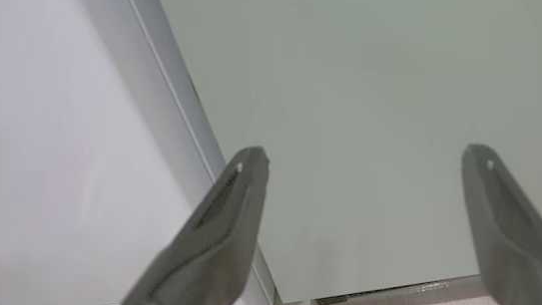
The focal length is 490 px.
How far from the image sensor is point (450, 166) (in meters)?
0.375

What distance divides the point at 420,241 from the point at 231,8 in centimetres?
27.6

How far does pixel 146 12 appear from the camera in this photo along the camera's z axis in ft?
1.010

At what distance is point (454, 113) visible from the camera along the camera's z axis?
13.29 inches

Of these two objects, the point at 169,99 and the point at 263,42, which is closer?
the point at 263,42

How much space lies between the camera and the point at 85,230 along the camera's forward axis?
0.416 metres

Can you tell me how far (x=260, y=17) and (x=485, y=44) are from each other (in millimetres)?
146

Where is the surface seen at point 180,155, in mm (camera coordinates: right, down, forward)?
(-63, 2, 369)

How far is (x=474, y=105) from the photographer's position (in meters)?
0.332

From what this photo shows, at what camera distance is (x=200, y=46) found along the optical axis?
1.024ft

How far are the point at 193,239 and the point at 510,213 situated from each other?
5.5 centimetres

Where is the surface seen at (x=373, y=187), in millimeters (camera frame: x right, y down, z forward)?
(84, 30, 393)

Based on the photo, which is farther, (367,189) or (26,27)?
(367,189)

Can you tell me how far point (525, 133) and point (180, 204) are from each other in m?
0.270

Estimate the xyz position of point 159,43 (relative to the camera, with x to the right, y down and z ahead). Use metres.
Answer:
(-0.068, -0.069, 0.320)

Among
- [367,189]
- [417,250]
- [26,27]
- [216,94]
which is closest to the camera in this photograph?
[26,27]

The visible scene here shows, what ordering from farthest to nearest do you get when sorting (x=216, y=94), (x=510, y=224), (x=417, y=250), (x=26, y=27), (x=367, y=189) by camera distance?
(x=417, y=250)
(x=367, y=189)
(x=216, y=94)
(x=26, y=27)
(x=510, y=224)

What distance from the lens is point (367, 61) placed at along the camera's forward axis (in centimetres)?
31.2

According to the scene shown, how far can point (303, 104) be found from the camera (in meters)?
0.337

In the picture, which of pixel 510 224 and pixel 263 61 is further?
pixel 263 61

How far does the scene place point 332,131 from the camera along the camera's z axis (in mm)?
353

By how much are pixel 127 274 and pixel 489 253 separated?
41.7 cm

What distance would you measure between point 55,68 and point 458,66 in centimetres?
25.0
